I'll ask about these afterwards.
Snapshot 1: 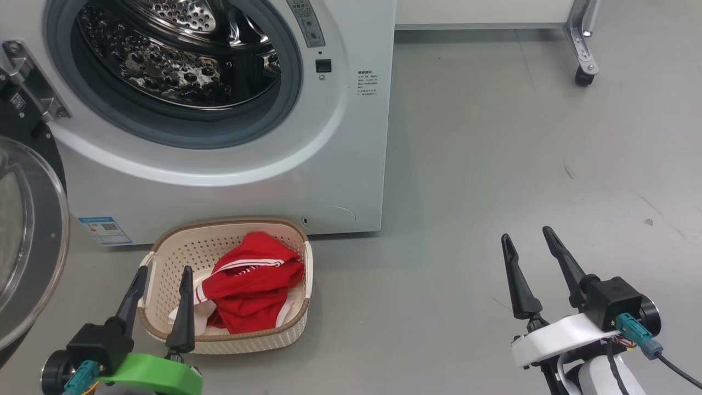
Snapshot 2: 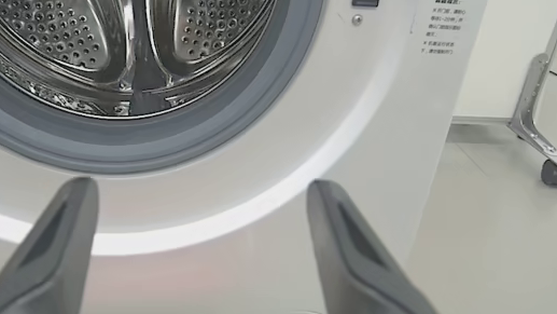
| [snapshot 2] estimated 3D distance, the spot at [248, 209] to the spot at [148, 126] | 12 cm. |
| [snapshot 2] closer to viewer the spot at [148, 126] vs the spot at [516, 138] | The spot at [148, 126]. |
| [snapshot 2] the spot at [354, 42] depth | 43 cm. |
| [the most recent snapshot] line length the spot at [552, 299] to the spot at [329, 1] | 68 cm. |
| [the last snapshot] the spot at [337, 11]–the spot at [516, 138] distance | 103 cm. |
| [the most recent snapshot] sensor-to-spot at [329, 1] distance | 41 cm. |
